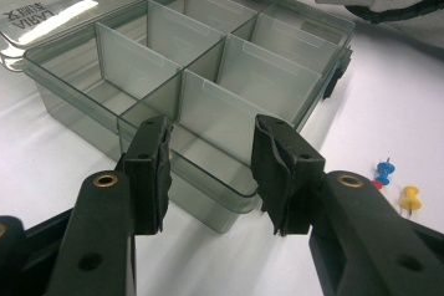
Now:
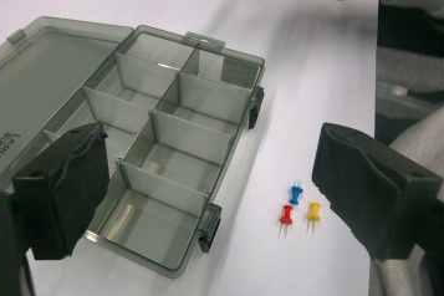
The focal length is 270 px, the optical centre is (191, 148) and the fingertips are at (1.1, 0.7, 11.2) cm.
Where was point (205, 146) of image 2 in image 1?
[279, 94]
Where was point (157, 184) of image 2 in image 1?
[221, 112]
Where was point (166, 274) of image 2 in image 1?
[230, 203]
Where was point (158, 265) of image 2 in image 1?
[224, 185]
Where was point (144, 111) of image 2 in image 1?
[215, 34]
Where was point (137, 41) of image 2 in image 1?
out of view
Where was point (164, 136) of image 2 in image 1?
[228, 77]
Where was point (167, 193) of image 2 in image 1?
[228, 130]
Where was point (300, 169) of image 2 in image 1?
[387, 150]
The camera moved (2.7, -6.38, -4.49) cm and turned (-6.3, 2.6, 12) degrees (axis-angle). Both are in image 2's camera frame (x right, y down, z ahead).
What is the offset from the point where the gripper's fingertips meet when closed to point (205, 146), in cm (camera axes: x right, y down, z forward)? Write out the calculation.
Same point in image 1: (279, 94)
Lens distortion: small
Corrected for the turn = (279, 94) rotated by (6.3, -2.6, -12) degrees = (252, 47)
Disparity in y = 47 - 146 = -99 px
Pixels from centre = 47 - 148 = -101 px
Depth = (focal length · move down - pixels from centre · move ahead) / disparity = (270 · (-6.38) - (-101) · (-4.49)) / (-99) = (-1722.6 - 453.49) / (-99) = -2176.09 / (-99) = 22.0 cm
Right of the camera = (x - centre x) · depth / focal length = (205 - 191) · 22.0 / 270 = 1.1 cm
Down from the camera = (y - centre y) · depth / focal length = (146 - 148) · 22.0 / 270 = -0.2 cm
From the fingertips = (right, down, depth) - fingertips = (1.1, -0.2, 22.0) - (1.1, 0.7, 11.2) = (0.0, -0.9, 10.8) cm
Would the fingertips close on that exact spot? no
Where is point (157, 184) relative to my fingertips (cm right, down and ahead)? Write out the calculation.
Same point in image 1: (221, 112)
Lens distortion: small
Corrected for the turn = (221, 112) rotated by (6.3, -2.6, -12) degrees = (198, 77)
Disparity in y = 77 - 184 = -107 px
Pixels from centre = 77 - 148 = -71 px
Depth = (focal length · move down - pixels from centre · move ahead) / disparity = (270 · (-6.38) - (-71) · (-4.49)) / (-107) = (-1722.6 - 318.79) / (-107) = -2041.39 / (-107) = 19.1 cm
Right of the camera = (x - centre x) · depth / focal length = (157 - 191) · 19.1 / 270 = -2.4 cm
Down from the camera = (y - centre y) · depth / focal length = (184 - 148) · 19.1 / 270 = 2.5 cm
From the fingertips = (right, down, depth) - fingertips = (-2.4, 2.5, 19.1) - (1.1, 0.7, 11.2) = (-3.5, 1.8, 7.9) cm
Would the fingertips close on that exact spot? no
